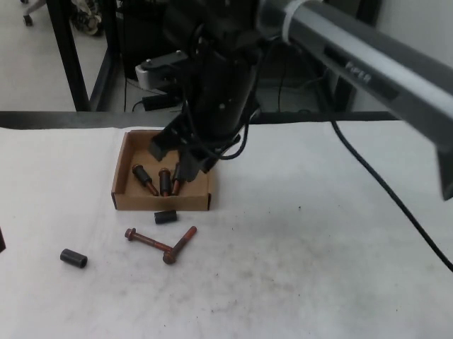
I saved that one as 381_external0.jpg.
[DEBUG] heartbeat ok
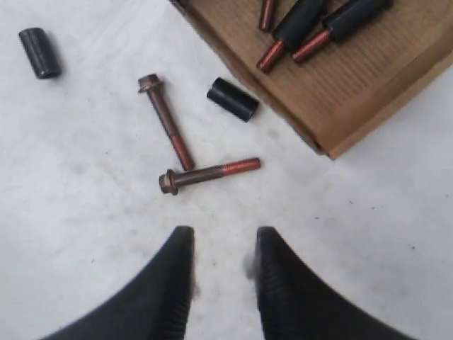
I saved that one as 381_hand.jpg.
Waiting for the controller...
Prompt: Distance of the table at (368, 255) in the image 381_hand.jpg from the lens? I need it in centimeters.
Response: 25.3 centimeters.

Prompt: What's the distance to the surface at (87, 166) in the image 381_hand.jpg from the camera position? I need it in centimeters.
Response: 27.2 centimeters.

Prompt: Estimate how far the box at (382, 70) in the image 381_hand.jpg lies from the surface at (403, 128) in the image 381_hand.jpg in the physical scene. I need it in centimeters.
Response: 4.1 centimeters.

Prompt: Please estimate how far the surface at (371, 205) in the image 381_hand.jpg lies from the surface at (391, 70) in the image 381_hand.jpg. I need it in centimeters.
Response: 9.3 centimeters.

